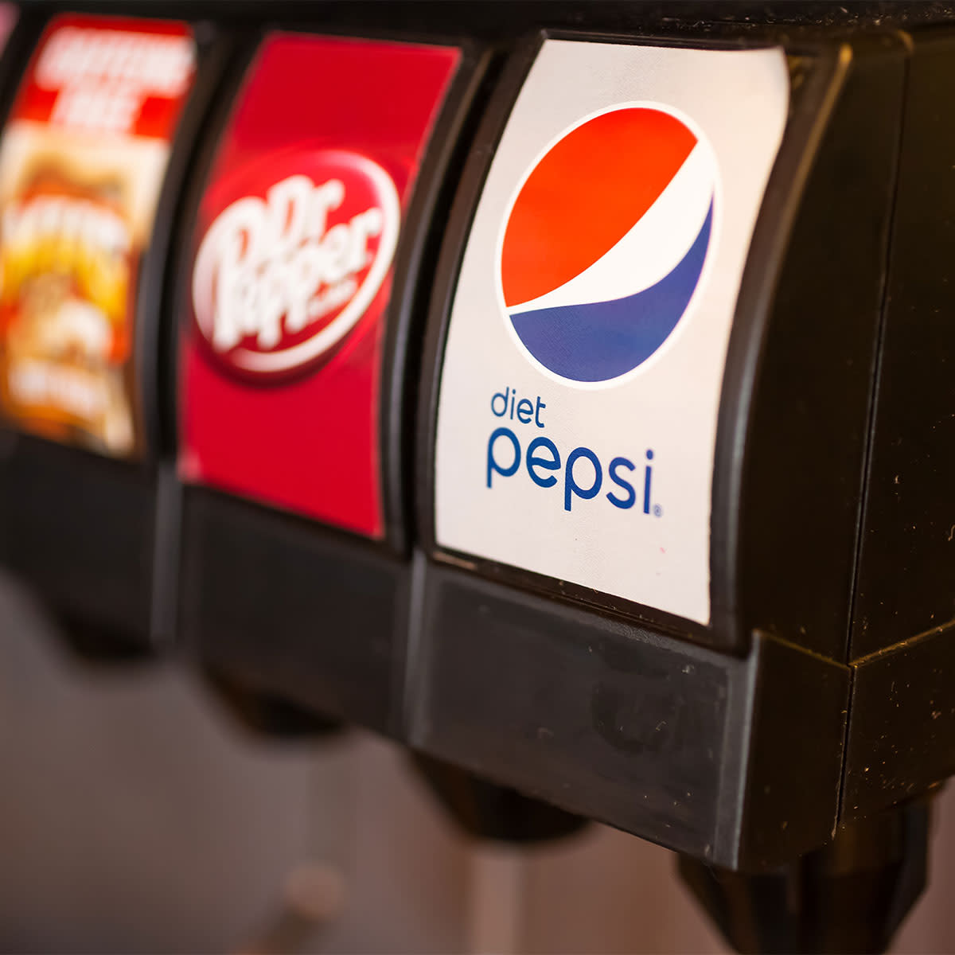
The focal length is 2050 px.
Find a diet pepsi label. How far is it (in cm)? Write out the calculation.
Location: (606, 317)
Edges: (554, 574), (654, 49)
Apparent size = sqrt((654 - 554)**2 + (574 - 49)**2) = 534 px
Real size ~ 10.5 cm
Distance from the camera = focal length * real size / apparent size = 2050 * 10.5 / 534 = 40.3 cm
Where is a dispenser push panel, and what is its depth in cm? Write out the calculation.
Location: (310, 361)
Edges: (282, 691), (339, 37)
Apparent size = sqrt((339 - 282)**2 + (691 - 37)**2) = 656 px
Real size ~ 15.0 cm
Distance from the camera = focal length * real size / apparent size = 2050 * 15.0 / 656 = 46.9 cm
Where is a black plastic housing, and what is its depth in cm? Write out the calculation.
Location: (773, 525)
Edges: (606, 817), (859, 38)
Apparent size = sqrt((859 - 606)**2 + (817 - 38)**2) = 819 px
Real size ~ 15.6 cm
Distance from the camera = focal length * real size / apparent size = 2050 * 15.6 / 819 = 39.0 cm
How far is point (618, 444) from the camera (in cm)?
39.7
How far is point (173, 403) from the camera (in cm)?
50.3
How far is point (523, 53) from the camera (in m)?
0.430
